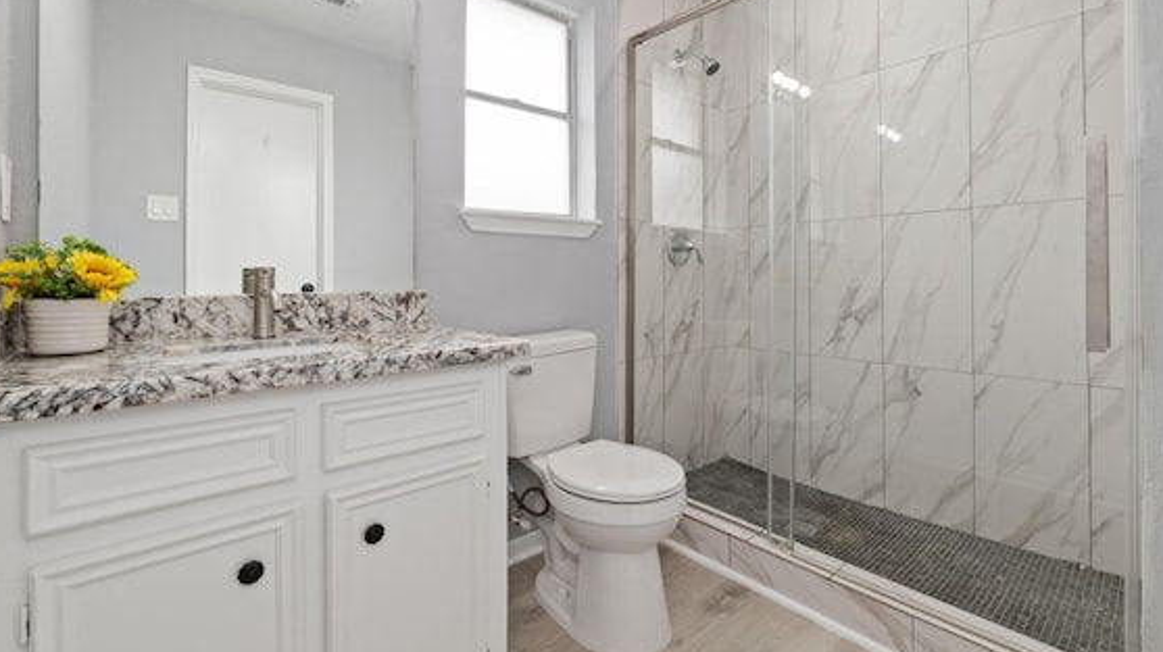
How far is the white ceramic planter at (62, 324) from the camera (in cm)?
105.6
